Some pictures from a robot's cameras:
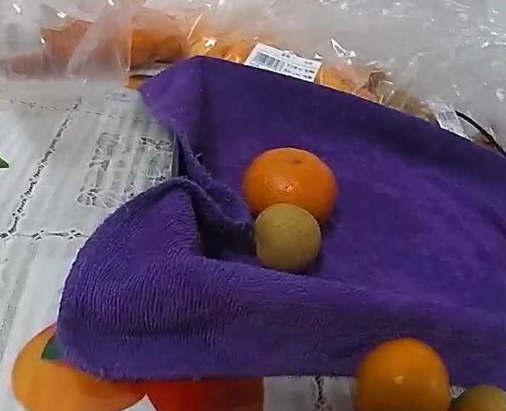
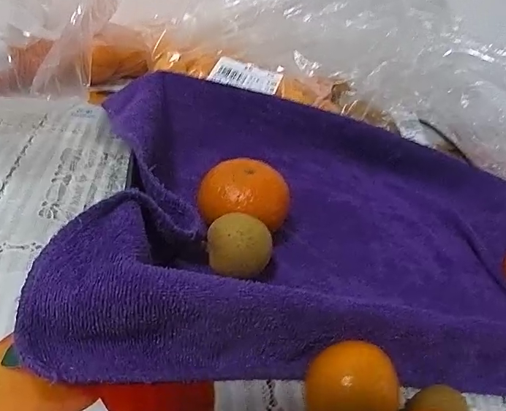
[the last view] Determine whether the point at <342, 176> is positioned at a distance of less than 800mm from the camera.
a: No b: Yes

b

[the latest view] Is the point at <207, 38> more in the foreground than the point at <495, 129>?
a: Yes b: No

a

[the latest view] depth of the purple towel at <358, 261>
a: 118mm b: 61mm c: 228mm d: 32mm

c

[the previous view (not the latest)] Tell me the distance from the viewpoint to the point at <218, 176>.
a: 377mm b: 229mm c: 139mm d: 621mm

b

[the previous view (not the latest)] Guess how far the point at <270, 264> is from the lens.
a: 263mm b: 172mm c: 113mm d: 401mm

b

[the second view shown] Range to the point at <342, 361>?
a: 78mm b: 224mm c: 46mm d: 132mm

d

